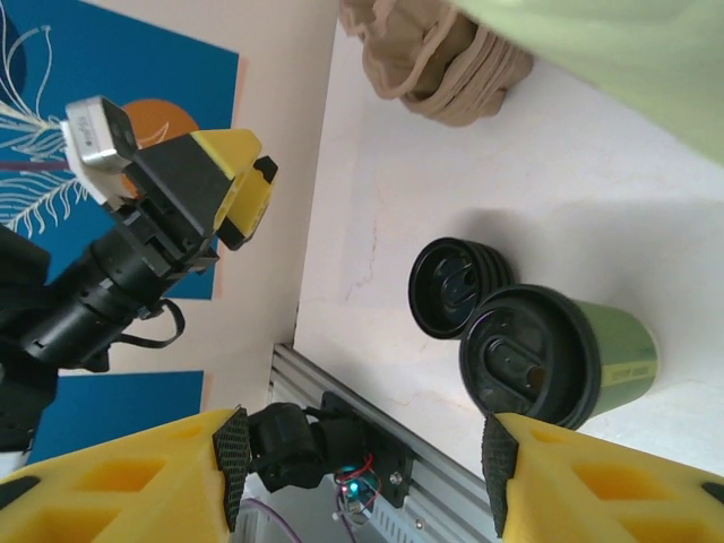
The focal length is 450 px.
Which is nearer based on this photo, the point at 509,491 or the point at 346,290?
the point at 509,491

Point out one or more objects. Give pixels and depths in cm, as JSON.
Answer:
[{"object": "coffee", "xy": [554, 362], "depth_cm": 22.2}, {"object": "lids", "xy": [453, 286], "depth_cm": 40.0}]

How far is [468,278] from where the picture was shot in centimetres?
38.7

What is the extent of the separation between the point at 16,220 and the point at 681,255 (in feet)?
2.46

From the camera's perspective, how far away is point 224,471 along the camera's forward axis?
0.08 metres

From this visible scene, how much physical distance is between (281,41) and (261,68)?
0.06m

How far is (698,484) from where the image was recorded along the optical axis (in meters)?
0.06

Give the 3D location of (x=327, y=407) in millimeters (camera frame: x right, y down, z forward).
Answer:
(-46, 193, 631)

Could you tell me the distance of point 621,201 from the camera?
12.56 inches

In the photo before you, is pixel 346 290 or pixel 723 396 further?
pixel 346 290

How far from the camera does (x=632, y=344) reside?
259 mm

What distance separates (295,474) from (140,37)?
2.114ft

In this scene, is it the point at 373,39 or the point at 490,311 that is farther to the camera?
the point at 373,39

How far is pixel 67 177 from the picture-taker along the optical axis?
24.62 inches

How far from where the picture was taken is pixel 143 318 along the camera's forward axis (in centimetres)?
30.8

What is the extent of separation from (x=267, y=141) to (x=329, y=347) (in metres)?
0.38

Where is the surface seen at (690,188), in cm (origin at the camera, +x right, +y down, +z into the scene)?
(21.3, -5.4, 28.4)

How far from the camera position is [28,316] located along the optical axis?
0.28 m
